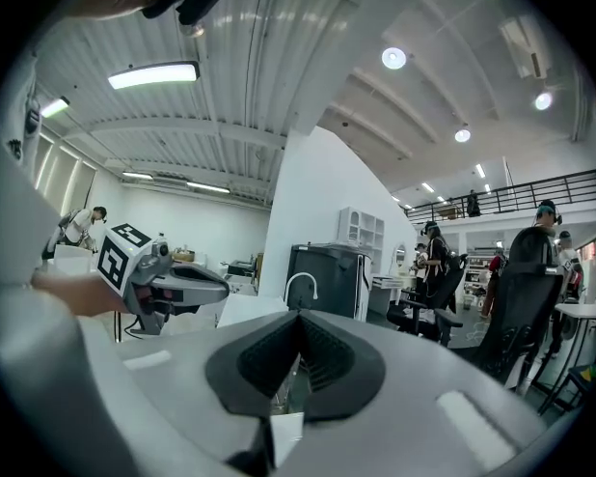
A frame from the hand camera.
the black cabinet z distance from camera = 1.06 metres.
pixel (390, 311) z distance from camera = 1.26 metres.
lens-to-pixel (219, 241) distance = 4.15 metres.
